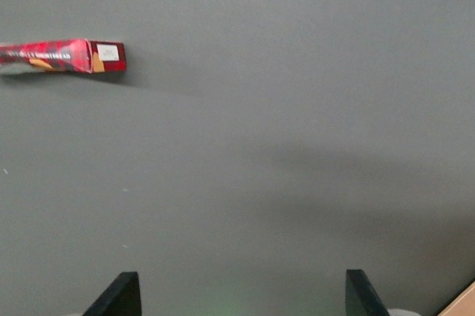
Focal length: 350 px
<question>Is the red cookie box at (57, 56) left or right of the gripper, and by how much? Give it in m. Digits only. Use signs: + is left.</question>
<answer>0.246</answer>
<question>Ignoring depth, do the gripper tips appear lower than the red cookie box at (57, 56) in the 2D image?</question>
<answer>yes</answer>
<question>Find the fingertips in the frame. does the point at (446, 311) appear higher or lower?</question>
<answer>lower</answer>
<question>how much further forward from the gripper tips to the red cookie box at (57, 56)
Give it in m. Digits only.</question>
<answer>0.300</answer>
